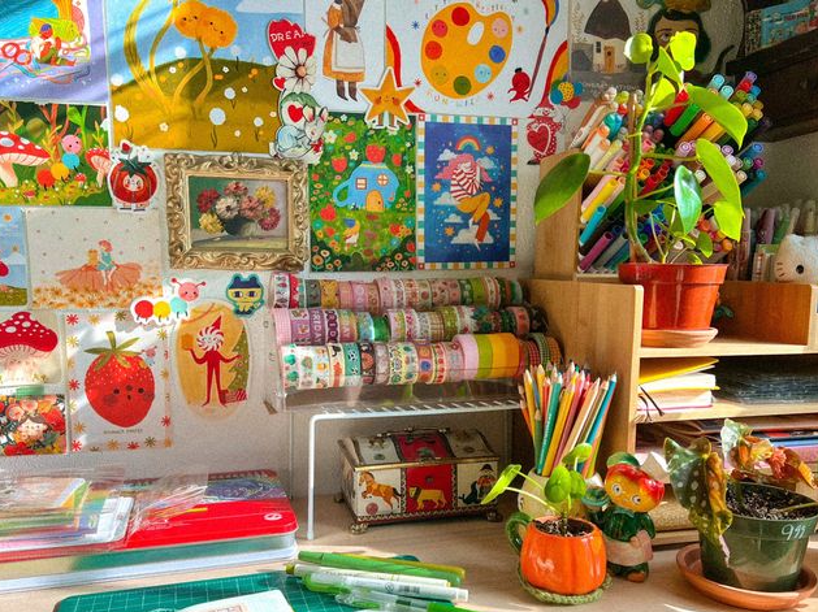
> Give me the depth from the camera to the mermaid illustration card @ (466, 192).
43.7 inches
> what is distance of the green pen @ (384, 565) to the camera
34.0 inches
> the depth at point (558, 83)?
43.9 inches
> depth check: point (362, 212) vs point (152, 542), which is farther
Point (362, 212)
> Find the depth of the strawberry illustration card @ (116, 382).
41.1 inches
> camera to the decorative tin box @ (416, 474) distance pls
39.6 inches
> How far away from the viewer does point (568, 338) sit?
41.0 inches
